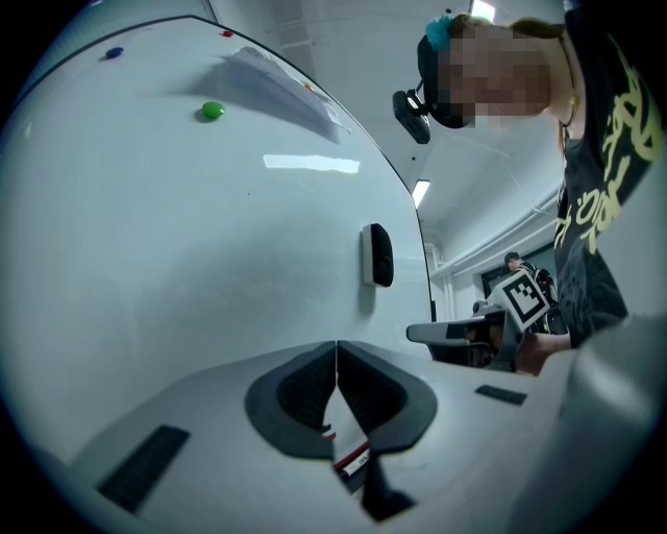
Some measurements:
At what distance from the camera does pixel 351,203 appear? (Unit: cm) 28.6 centimeters
Is pixel 469,352 less than 9 centimeters out from the lens? (Y/N) N
So which is further, pixel 472,208 or pixel 267,314? Pixel 472,208
i need the depth for pixel 453,204
(Unit: cm) 290.5 centimeters
what is distance of pixel 237,152 to the camera
(Unit: cm) 13.9 centimeters
Depth of pixel 248,237 from the viewer? (Unit: cm) 13.9 centimeters
So how far is pixel 472,208 from pixel 267,314? (Unit: cm) 404.6 centimeters
